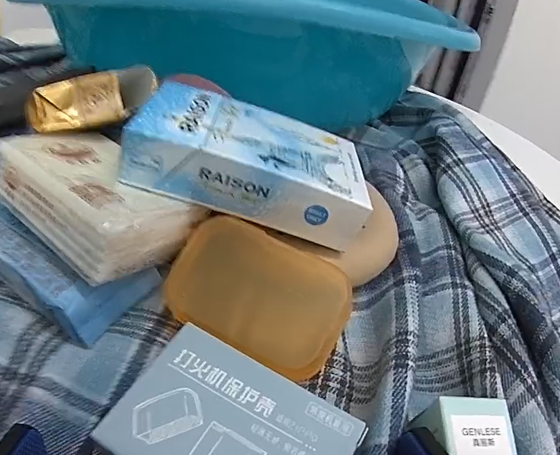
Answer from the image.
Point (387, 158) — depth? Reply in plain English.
From where the picture was taken, point (387, 158) is about 21.3 cm away.
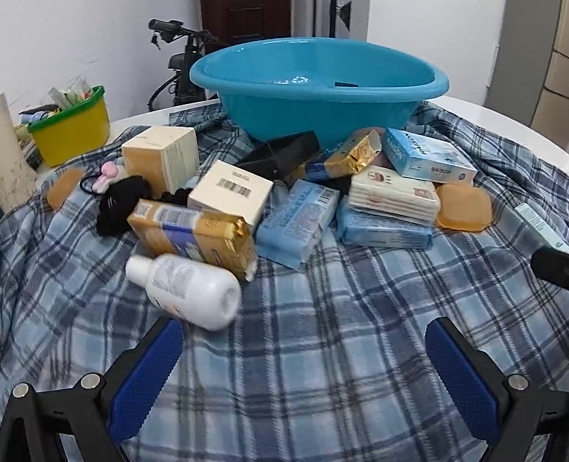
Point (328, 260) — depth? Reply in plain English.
From where the picture was taken, point (328, 260) is about 21.4 cm away.
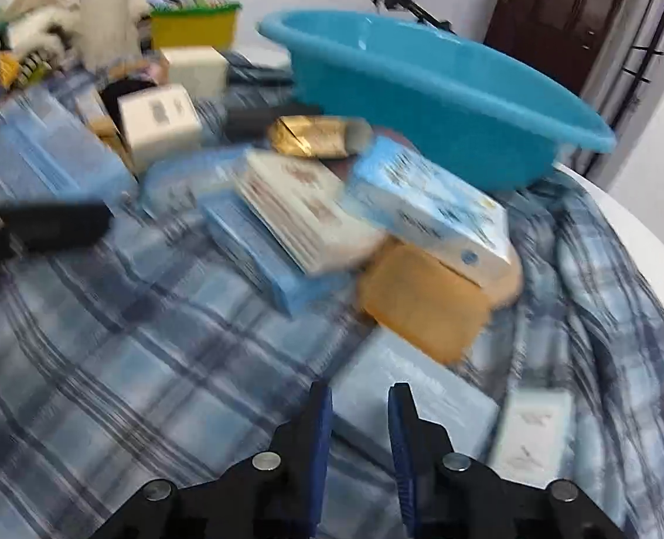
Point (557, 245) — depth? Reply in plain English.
From where the picture was taken, point (557, 245) is about 22.2 cm away.
